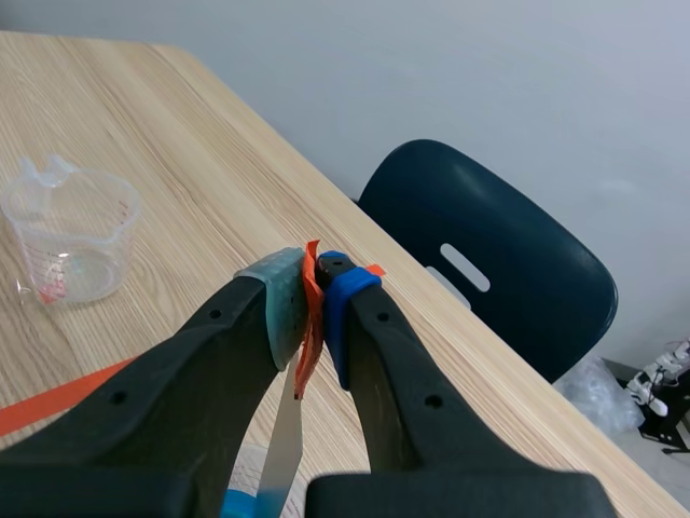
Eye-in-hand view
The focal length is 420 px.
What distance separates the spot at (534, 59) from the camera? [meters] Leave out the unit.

0.963

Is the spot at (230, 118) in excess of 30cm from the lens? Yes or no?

yes

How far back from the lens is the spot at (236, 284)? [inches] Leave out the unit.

3.9

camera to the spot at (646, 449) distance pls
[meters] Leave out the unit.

1.464

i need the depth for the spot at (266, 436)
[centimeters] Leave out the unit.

32.8

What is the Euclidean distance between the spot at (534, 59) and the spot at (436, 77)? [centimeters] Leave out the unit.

22.4

